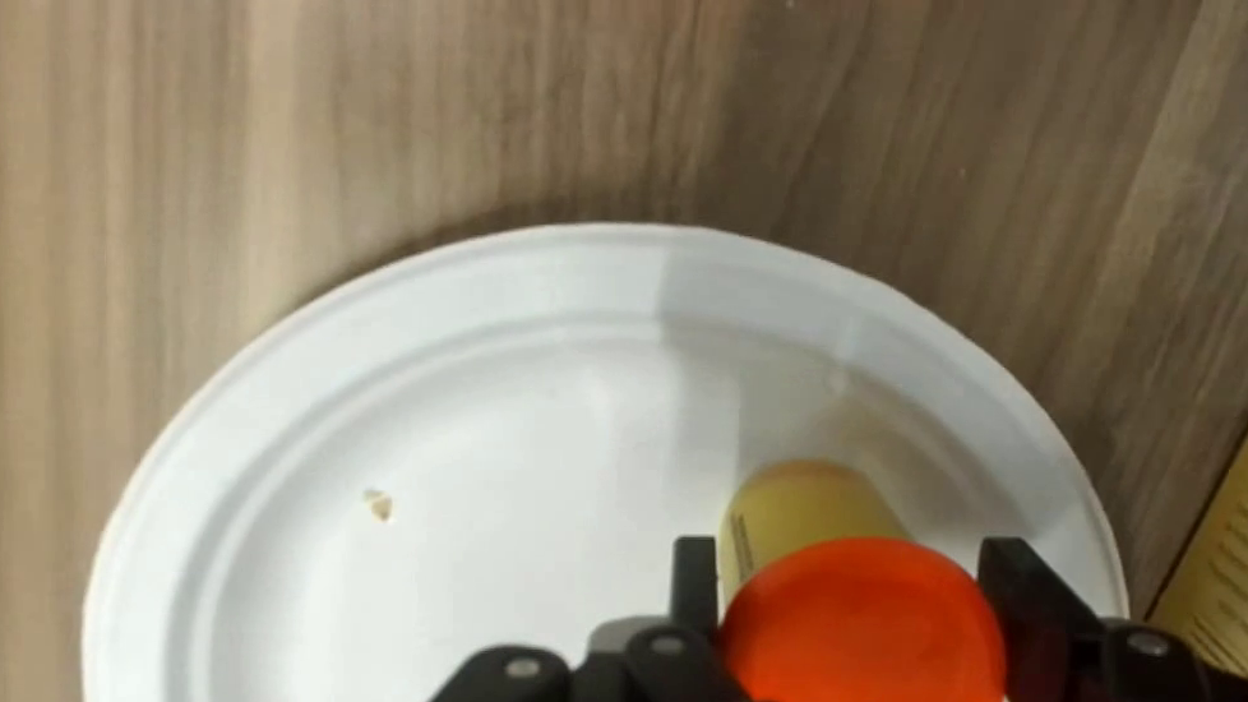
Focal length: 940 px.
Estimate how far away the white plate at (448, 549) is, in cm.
18.3
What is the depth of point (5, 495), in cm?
19.6
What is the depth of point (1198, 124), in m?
0.172
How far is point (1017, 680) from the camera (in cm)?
15.0
